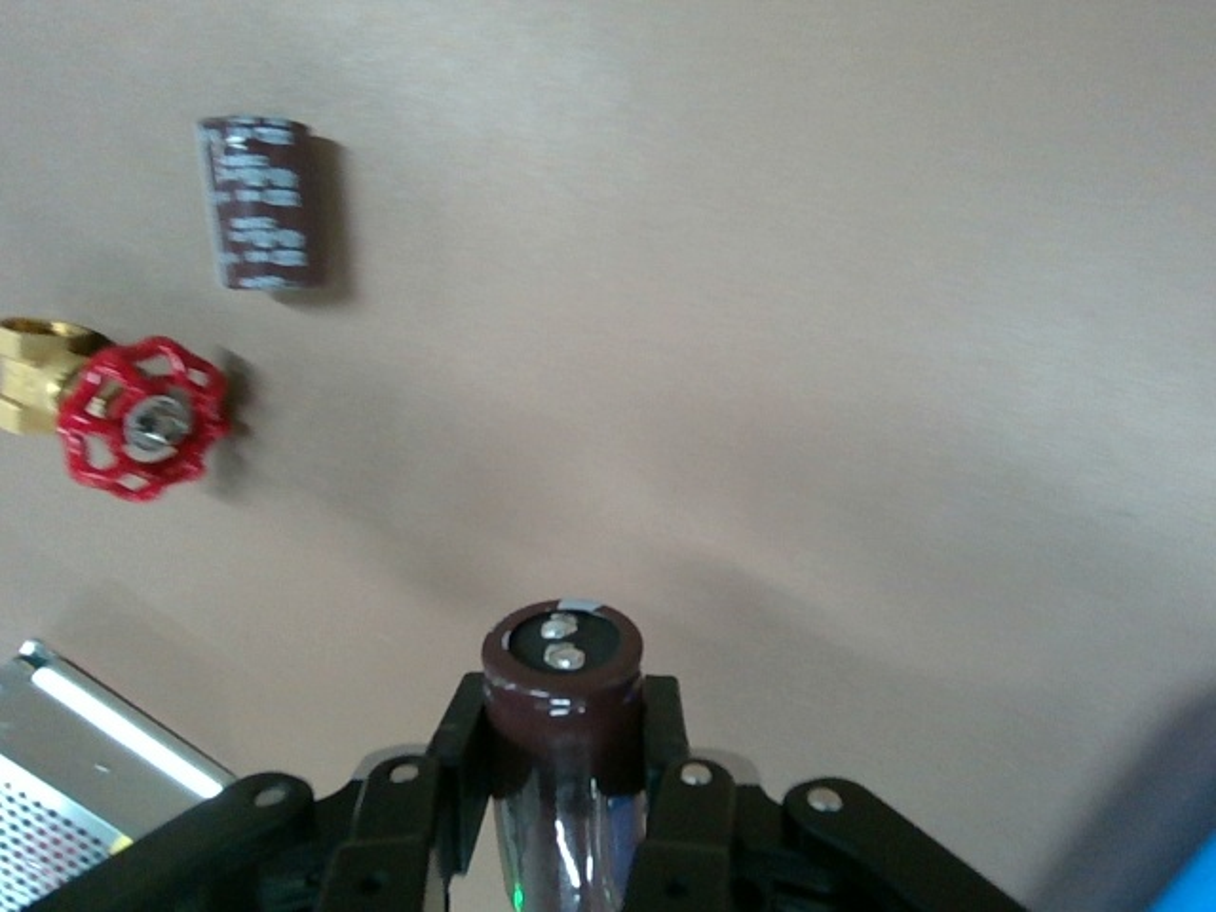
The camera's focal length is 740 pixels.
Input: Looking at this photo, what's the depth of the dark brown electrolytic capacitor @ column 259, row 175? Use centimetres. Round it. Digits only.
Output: 20
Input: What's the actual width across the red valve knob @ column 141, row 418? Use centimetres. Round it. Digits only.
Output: 4
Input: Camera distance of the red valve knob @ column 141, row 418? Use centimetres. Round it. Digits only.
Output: 22
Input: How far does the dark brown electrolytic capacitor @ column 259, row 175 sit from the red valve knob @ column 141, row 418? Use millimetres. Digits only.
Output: 81
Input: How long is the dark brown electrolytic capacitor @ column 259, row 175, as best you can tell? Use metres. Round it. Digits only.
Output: 0.05
